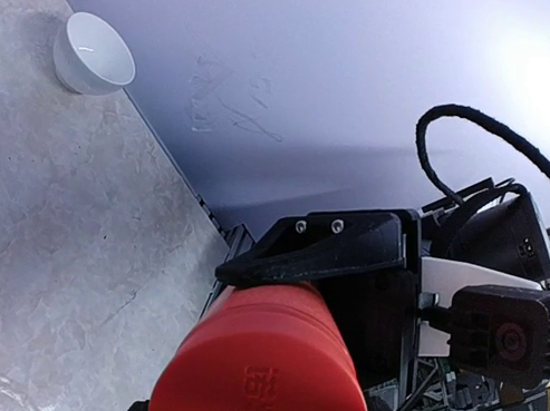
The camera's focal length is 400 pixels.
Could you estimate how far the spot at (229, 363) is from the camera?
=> 7.6 centimeters
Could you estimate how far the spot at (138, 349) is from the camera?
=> 38.2 centimeters
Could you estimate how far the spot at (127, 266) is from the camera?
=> 42.3 centimeters
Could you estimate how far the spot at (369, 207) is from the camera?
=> 69.1 centimeters
